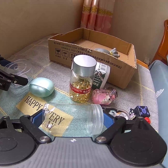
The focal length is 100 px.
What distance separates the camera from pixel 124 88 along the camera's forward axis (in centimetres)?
26.0

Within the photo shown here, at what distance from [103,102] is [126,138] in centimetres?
14.3

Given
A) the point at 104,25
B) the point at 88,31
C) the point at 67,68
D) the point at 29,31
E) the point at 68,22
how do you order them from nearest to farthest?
the point at 67,68
the point at 29,31
the point at 88,31
the point at 68,22
the point at 104,25

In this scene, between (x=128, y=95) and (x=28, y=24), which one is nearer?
(x=128, y=95)

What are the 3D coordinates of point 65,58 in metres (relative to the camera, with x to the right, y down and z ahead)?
(-0.050, -0.074, 0.265)

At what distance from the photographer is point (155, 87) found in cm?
75.9

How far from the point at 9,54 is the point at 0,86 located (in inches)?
10.98

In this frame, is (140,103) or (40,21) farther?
(40,21)

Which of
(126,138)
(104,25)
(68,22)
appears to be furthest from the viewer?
(104,25)

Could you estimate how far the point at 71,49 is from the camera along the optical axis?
0.784ft

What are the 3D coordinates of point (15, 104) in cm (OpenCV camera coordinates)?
(-14.9, 4.4, 16.8)

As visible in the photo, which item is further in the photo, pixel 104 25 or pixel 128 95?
pixel 104 25

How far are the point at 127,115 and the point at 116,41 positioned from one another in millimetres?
337

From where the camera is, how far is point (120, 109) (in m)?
0.210

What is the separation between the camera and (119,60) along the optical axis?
20.5 centimetres

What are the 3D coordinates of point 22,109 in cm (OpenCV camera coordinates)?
(-12.7, 5.2, 16.6)

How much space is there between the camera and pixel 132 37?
3.618 feet

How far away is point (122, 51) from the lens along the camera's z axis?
0.412 meters

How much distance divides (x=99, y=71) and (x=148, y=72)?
322 mm

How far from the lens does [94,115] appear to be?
11.7cm

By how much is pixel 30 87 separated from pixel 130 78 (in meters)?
0.239

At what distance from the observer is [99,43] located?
16.97 inches

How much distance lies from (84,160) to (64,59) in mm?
262
